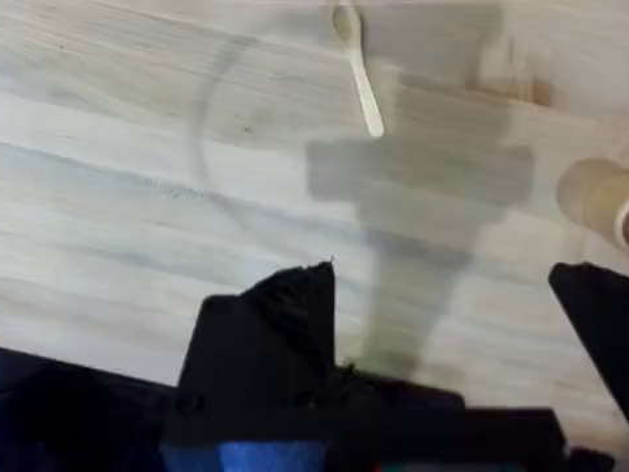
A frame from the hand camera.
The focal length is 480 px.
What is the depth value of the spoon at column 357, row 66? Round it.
The camera sees the spoon at column 357, row 66 at a depth of 40 cm.
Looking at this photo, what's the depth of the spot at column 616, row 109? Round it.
Along the camera's viewing axis, the spot at column 616, row 109 is 39 cm out.
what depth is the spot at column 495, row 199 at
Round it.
The z-distance from the camera to the spot at column 495, row 199 is 42 cm.
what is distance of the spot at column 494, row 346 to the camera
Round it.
Relative to the camera, the spot at column 494, row 346 sits at a depth of 46 cm.
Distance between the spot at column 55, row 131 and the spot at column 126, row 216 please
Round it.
In the real scene, the spot at column 55, row 131 and the spot at column 126, row 216 are separated by 10 cm, point to point.
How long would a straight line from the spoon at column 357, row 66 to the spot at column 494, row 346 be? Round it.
The direct distance between the spoon at column 357, row 66 and the spot at column 494, row 346 works out to 30 cm.
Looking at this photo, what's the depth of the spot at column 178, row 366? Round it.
The spot at column 178, row 366 lies at roughly 51 cm from the camera.
